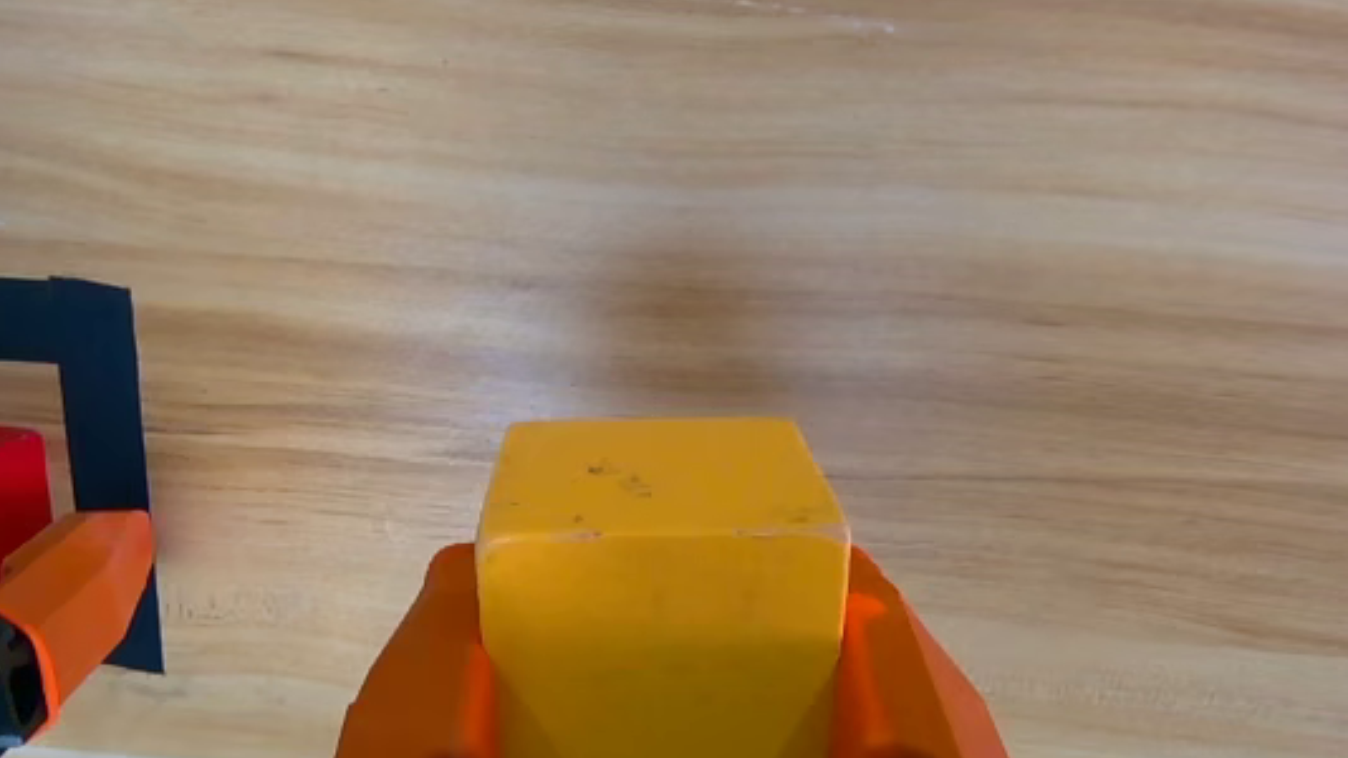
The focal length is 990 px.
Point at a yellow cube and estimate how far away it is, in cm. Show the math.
Position in the image: (657, 554)
Opposite edges: (480, 615), (841, 615)
Size in pixels = 841 - 480 = 361 px
Real size: about 4.3 cm
Depth = focal length * real size / size in pixels = 990 * 4.3 / 361 = 11.8 cm
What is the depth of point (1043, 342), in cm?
22.2
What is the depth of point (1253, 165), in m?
0.206
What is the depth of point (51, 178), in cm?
22.3
